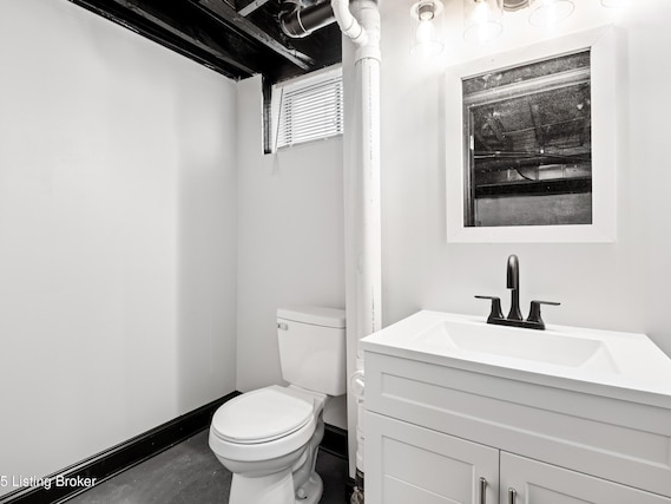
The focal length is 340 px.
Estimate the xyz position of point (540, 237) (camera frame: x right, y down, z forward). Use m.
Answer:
(0.74, -0.05, 1.20)

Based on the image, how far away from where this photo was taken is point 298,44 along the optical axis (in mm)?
1837

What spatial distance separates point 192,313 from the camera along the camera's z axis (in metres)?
2.06

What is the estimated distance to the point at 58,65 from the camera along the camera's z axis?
4.96 ft

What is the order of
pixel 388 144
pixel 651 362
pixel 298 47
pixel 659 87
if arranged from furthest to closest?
pixel 298 47
pixel 388 144
pixel 659 87
pixel 651 362

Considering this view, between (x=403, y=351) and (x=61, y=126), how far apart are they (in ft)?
5.69

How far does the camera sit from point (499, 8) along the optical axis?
4.11 feet

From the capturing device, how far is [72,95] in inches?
61.1

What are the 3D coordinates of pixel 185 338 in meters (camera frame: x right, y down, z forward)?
(-0.89, 0.51, 2.02)

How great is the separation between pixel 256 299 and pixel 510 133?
5.52 ft

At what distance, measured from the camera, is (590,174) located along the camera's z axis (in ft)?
3.69

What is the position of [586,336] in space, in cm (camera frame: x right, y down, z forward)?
(80, 27, 106)

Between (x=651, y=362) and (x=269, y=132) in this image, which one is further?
(x=269, y=132)

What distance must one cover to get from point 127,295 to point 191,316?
390mm

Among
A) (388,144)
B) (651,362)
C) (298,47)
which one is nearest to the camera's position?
(651,362)

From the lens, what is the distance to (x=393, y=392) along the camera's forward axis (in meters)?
0.99

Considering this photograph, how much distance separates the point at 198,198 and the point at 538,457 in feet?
6.59

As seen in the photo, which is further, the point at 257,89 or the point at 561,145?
the point at 257,89

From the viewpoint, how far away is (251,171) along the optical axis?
2222 mm

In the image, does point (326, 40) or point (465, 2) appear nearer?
point (465, 2)

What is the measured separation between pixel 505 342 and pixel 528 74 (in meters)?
0.98

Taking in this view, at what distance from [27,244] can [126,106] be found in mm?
802

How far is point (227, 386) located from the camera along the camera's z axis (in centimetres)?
226
